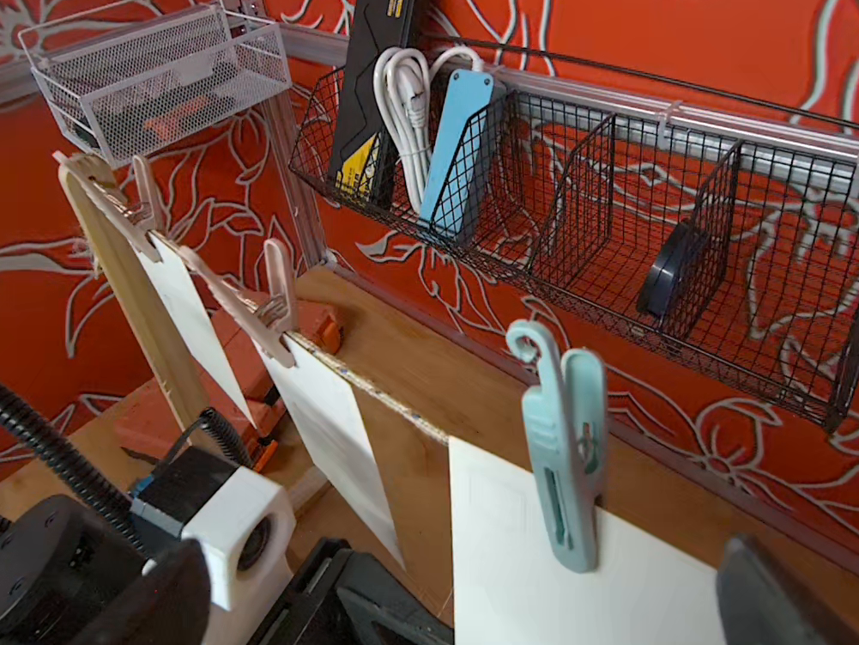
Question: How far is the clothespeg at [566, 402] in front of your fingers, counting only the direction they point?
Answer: 6.2 centimetres

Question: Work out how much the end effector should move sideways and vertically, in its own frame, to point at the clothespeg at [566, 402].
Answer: Right 2.7 centimetres, then down 2.2 centimetres

